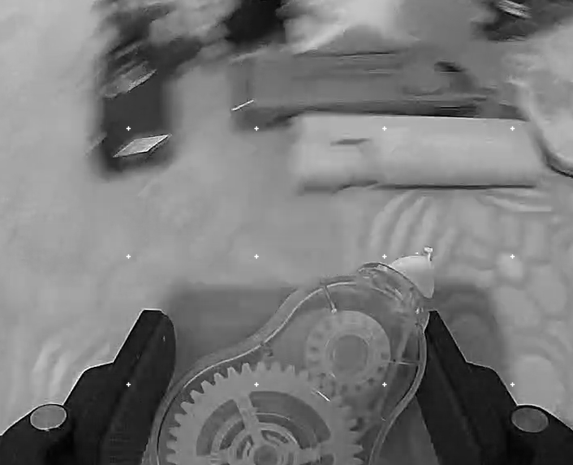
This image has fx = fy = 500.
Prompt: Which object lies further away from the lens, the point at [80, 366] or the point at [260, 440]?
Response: point at [80, 366]

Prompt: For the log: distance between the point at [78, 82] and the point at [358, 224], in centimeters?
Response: 11.3

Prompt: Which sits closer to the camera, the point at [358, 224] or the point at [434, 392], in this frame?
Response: point at [434, 392]

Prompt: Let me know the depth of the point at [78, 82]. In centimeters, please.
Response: 16.6

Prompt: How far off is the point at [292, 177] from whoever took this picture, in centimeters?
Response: 14.7

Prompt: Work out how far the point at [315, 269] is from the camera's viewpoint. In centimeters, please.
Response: 13.3

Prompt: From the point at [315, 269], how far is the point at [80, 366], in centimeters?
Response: 6.8

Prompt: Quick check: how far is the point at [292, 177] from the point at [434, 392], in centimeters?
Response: 7.8

